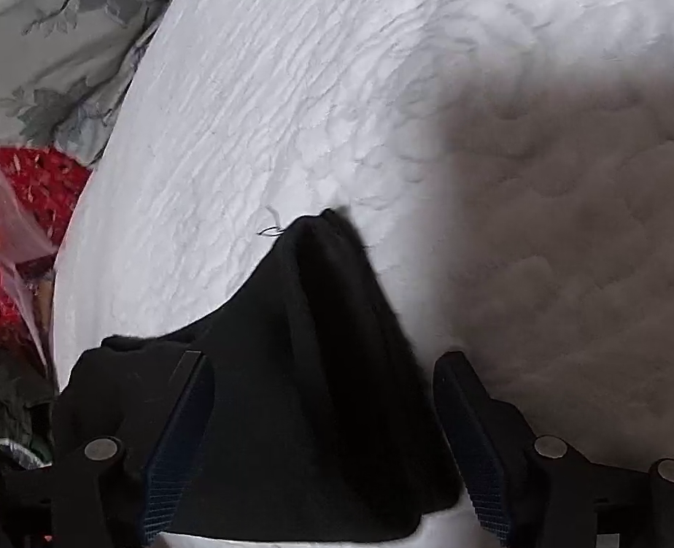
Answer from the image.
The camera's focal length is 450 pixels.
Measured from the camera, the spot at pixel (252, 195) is eight inches away.
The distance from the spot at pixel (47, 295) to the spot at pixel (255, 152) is thirty-six inches.
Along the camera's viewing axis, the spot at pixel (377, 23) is six inches out.
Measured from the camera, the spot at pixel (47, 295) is thirty-four inches away.
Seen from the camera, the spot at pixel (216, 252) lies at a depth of nine inches.
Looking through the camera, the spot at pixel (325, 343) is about six inches away.
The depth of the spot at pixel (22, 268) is thirty-five inches.
